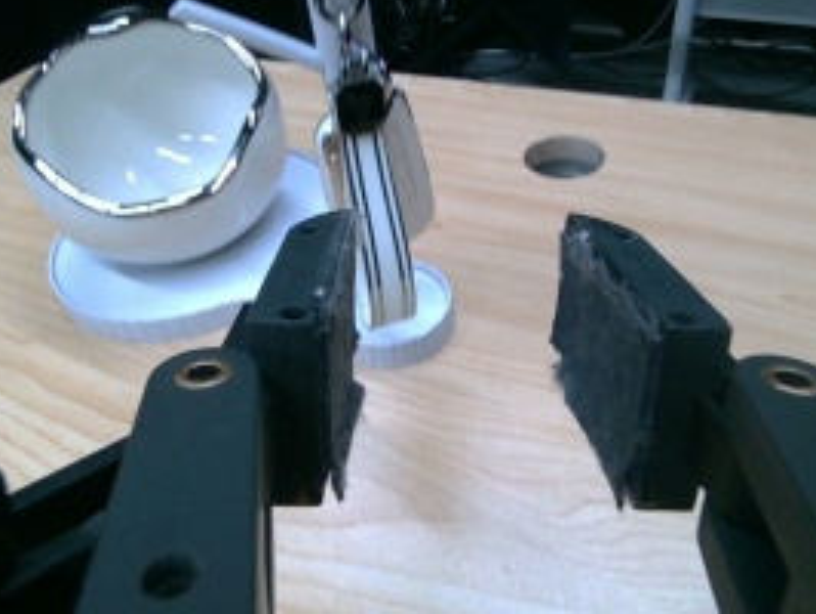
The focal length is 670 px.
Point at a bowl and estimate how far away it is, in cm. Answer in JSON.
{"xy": [148, 139], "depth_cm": 38.7}
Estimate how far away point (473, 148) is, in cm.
43.8
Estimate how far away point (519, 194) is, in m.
0.39
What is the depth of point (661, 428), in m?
0.08
